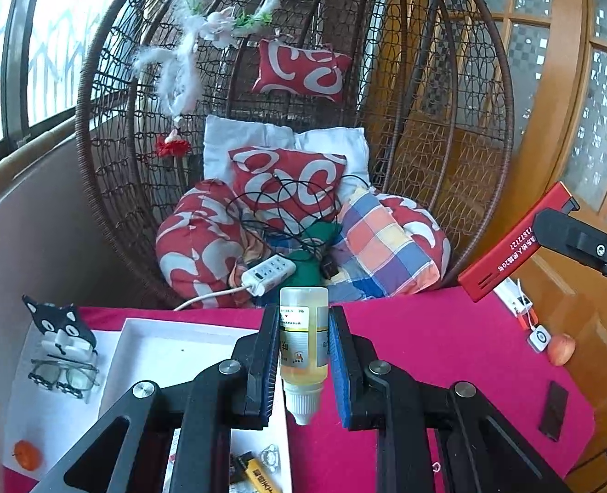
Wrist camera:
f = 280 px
what is distance of the spot at pixel [210, 232] to the camera
Answer:
It's 550 mm away.
Guess how far the white tray at [158, 342] is from the lens.
Answer:
Around 408 mm.
How much further from the camera does the spot at pixel [479, 99] appear to be than the spot at pixel [60, 213]?
Answer:
142 mm farther.
From where the camera stands, is the spot at pixel [129, 60] or the spot at pixel [510, 127] closer?
Answer:
The spot at pixel [129, 60] is closer to the camera.
depth from camera for the spot at pixel [377, 228]
Answer:
Roughly 737 mm.
Depth reading at the spot at pixel [99, 114]?
Answer:
Roughly 359 mm.
